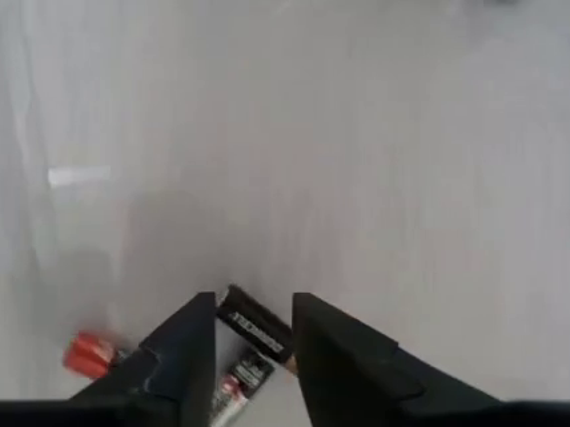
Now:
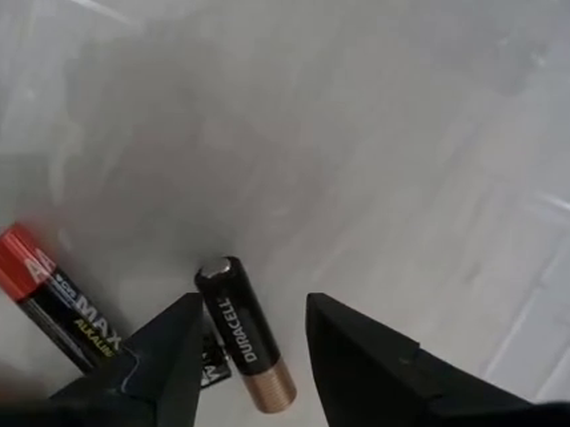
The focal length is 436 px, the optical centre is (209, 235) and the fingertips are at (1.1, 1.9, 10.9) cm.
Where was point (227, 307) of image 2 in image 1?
[239, 318]
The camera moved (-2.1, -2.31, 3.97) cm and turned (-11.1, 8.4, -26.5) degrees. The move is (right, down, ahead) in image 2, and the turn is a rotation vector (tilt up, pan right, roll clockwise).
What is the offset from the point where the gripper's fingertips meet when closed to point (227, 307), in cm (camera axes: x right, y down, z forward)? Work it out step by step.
Match in image 1: (239, 318)
Lens distortion: small
Corrected for the turn = (239, 318) rotated by (11.1, -8.4, 26.5) degrees = (156, 226)
Disparity in y = 226 - 307 = -81 px
Pixels from centre = 226 - 235 = -9 px
Depth = (focal length · move down - pixels from centre · move ahead) / disparity = (436 · (-2.31) - (-9) · 3.97) / (-81) = (-1007.16 - (-35.73)) / (-81) = -971.43 / (-81) = 12.0 cm
Right of the camera = (x - centre x) · depth / focal length = (227 - 209) · 12.0 / 436 = 0.5 cm
Down from the camera = (y - centre y) · depth / focal length = (307 - 235) · 12.0 / 436 = 2.0 cm
Offset = (right, down, depth) - fingertips = (0.5, 2.0, 12.0) - (1.1, 1.9, 10.9) = (-0.6, 0.1, 1.1) cm
Between the fingers? maybe
